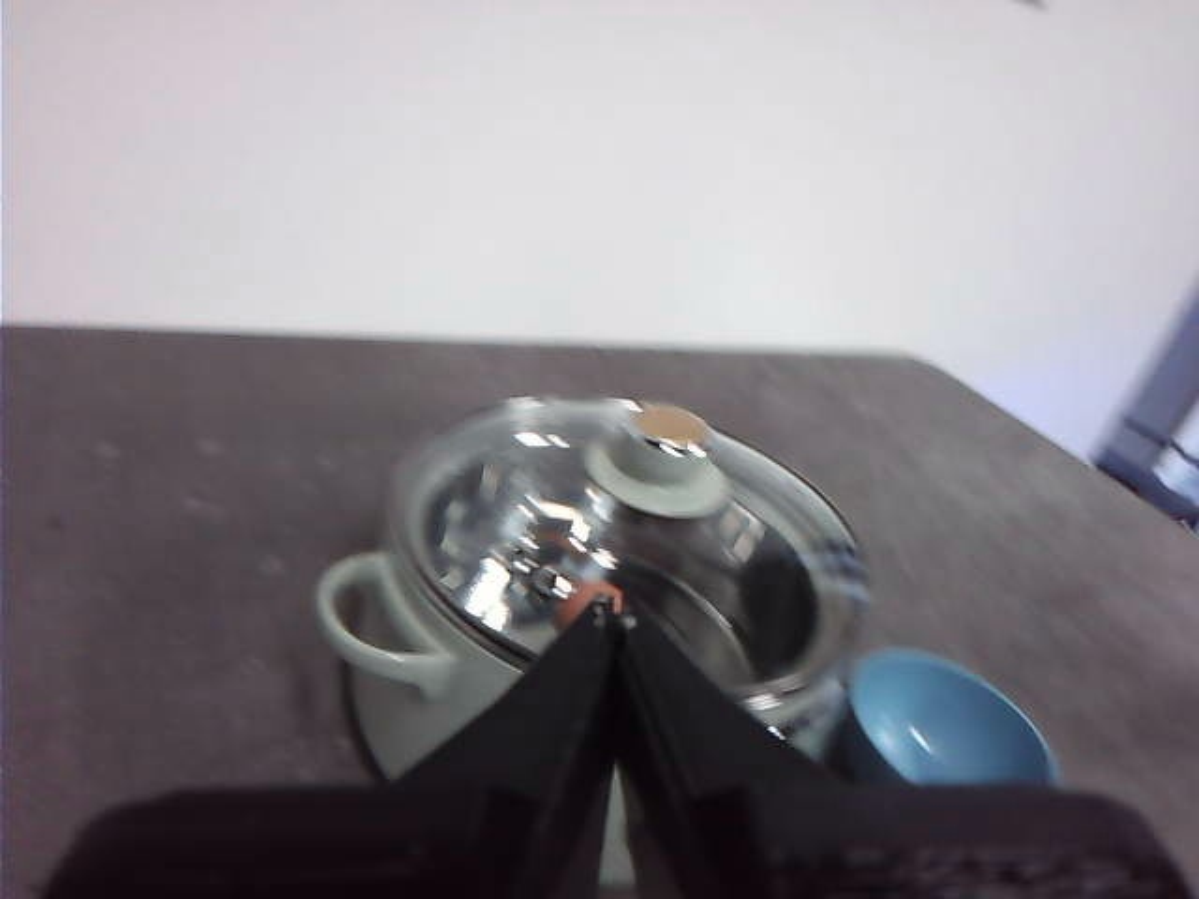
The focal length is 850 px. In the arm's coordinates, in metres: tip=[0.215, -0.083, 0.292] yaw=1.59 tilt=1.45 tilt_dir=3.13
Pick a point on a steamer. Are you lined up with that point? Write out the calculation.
Steamer: pixel (422, 647)
Spot straight below the gripper: below the picture
Error right in the picture ≈ -0.042 m
Error up in the picture ≈ 0.167 m
Picture right, in the arm's axes = (cos(yaw), sin(yaw)) = (cos(1.59), sin(1.59)) = (-0.019, 1.000)
Picture up, in the arm's axes = (-sin(yaw), cos(yaw)) = (-1.000, -0.019)
Move = error right · picture right + error up · picture up = -0.042 · (-0.019, 1.000) + 0.167 · (-1.000, -0.019) = (-0.166, -0.045) m
Target = tip + move = (0.215, -0.083) + (-0.166, -0.045) = (0.049, -0.128) m
Distance to move = √((-0.166)² + (-0.045)²) = 0.172 m
Lined up (within 0.02 m)? 0.172 ≥ 0.02, so no
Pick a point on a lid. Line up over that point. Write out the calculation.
Lid: pixel (628, 515)
Spot straight below the gripper: below the picture
Error right in the picture ≈ 0.036 m
Error up in the picture ≈ 0.231 m
Picture right, in the arm's axes = (cos(yaw), sin(yaw)) = (cos(1.59), sin(1.59)) = (-0.019, 1.000)
Picture up, in the arm's axes = (-sin(yaw), cos(yaw)) = (-1.000, -0.019)
Move = error right · picture right + error up · picture up = 0.036 · (-0.019, 1.000) + 0.231 · (-1.000, -0.019) = (-0.232, 0.032) m
Target = tip + move = (0.215, -0.083) + (-0.232, 0.032) = (-0.017, -0.051) m
Distance to move = √((-0.232)² + 0.032²) = 0.234 m
Lined up before moving (within 0.02 m)? 0.234 ≥ 0.02, so no
